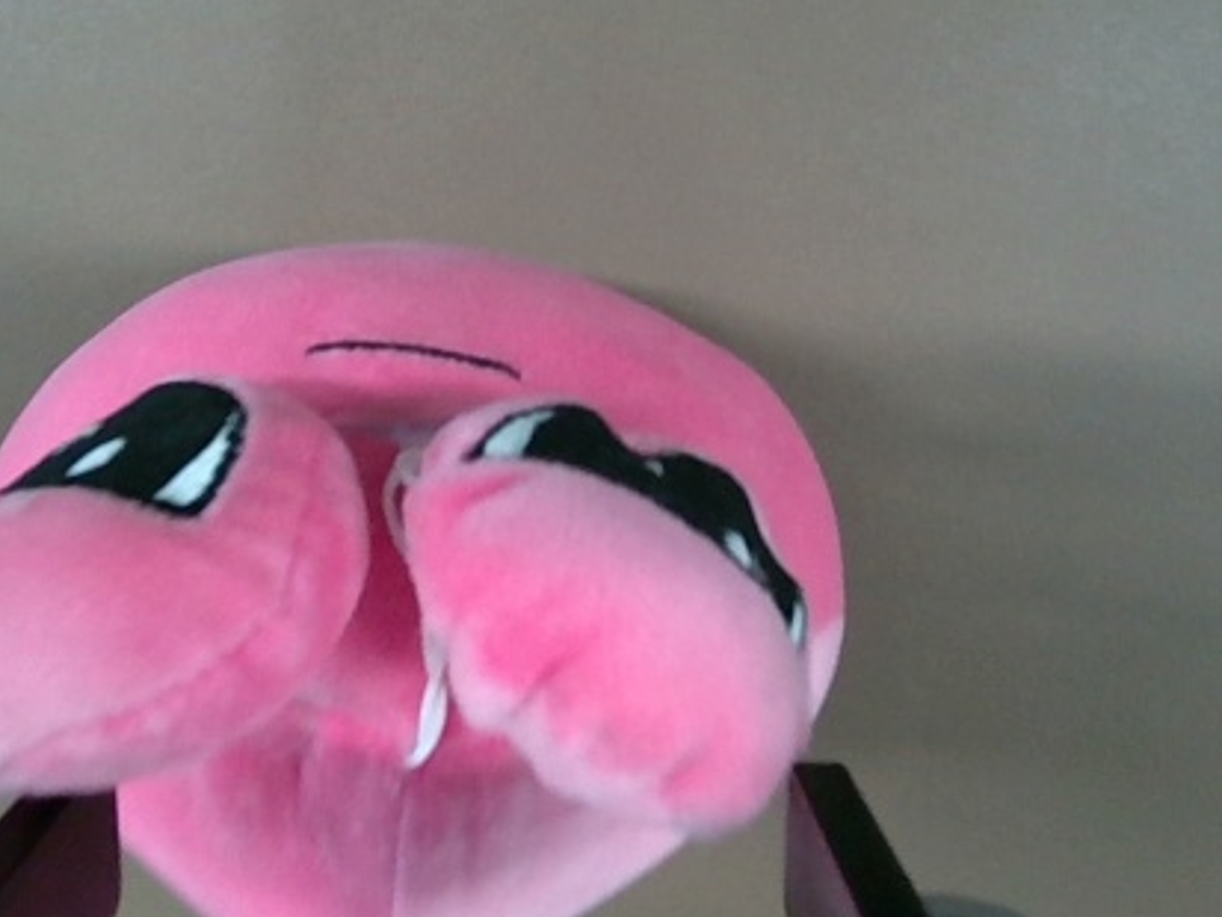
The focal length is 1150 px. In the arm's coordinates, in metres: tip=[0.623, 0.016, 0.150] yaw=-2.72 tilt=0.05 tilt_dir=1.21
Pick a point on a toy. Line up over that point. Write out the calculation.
Toy: pixel (554, 637)
Going straight down, the gripper lands at: (468, 771)
Gap right in the picture ~ 0.014 m
Gap up in the picture ~ 0.041 m
Picture right, in the arm's axes = (cos(yaw), sin(yaw)) = (cos(-2.72), sin(-2.72)) = (-0.912, -0.409)
Picture up, in the arm's axes = (-sin(yaw), cos(yaw)) = (0.409, -0.912)
Move = gap right * picture right + gap up * picture up = 0.014 * (-0.912, -0.409) + 0.041 * (0.409, -0.912) = (0.004, -0.043) m
Target = tip + move = (0.623, 0.016) + (0.004, -0.043) = (0.627, -0.027) m
Distance to move = sqrt(0.004**2 + (-0.043)**2) = 0.043 m
Lined up to begin with (within 0.02 m)? 0.043 >= 0.02, so no
